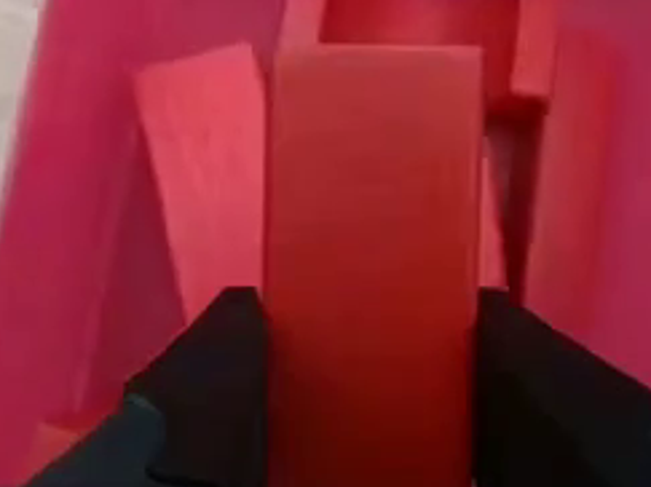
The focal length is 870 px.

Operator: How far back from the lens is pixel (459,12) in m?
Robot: 0.200 m
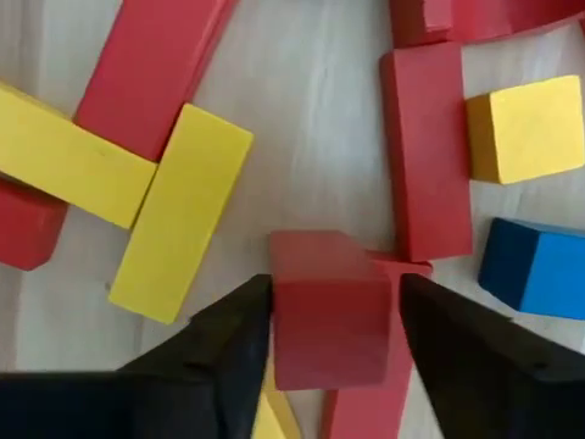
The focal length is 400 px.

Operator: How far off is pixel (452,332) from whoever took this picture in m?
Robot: 0.076 m
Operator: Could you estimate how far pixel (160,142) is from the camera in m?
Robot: 0.134 m
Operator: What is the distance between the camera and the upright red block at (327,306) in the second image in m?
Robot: 0.097 m
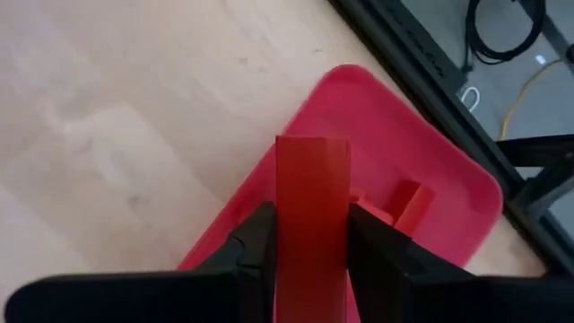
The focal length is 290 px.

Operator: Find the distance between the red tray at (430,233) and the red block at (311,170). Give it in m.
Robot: 0.143 m
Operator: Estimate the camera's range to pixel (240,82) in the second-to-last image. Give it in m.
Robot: 0.143 m
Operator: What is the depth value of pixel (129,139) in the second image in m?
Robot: 0.133 m
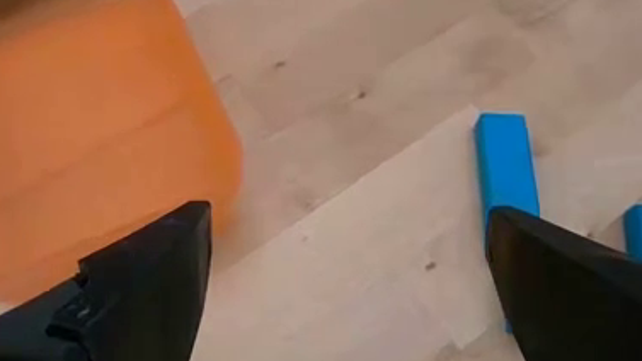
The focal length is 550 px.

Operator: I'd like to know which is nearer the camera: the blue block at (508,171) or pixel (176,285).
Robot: Pixel (176,285)
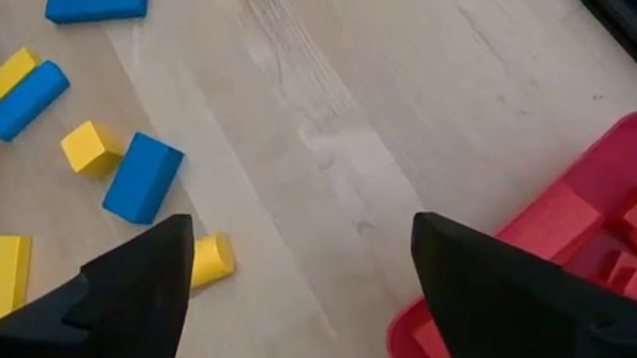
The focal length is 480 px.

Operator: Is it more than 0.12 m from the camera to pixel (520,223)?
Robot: Yes
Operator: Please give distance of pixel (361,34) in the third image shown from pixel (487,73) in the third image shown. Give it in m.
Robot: 1.118 m
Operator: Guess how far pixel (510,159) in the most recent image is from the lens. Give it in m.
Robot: 0.324 m
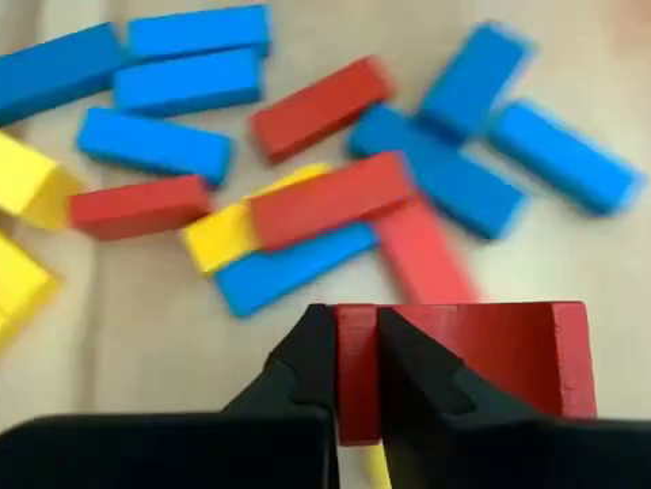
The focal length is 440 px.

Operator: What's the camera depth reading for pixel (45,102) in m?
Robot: 0.228 m
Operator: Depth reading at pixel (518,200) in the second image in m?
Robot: 0.157 m
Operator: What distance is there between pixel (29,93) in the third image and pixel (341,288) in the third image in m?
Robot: 0.230 m
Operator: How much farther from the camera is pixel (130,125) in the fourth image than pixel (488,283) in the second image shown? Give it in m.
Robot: 0.138 m
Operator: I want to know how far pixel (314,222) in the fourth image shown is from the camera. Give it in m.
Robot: 0.280 m
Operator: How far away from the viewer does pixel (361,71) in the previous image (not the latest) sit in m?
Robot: 0.345 m
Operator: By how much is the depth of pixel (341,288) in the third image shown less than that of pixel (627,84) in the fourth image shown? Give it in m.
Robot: 0.235 m
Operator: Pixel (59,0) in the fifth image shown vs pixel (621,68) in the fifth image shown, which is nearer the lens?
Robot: Pixel (621,68) in the fifth image shown
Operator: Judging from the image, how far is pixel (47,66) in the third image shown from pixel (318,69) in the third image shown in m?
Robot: 0.187 m
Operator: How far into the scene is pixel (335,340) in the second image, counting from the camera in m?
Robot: 0.098 m
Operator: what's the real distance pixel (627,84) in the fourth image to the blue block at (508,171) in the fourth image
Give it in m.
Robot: 0.109 m
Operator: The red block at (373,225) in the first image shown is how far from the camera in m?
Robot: 0.095 m
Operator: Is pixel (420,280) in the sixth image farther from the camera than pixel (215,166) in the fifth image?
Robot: No
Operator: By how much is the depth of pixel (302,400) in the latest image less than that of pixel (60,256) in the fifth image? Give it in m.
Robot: 0.295 m
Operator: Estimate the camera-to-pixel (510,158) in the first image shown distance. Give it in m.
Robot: 0.197 m
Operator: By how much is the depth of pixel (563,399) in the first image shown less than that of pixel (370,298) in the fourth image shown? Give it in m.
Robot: 0.190 m
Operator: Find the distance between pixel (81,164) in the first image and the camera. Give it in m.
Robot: 0.172 m
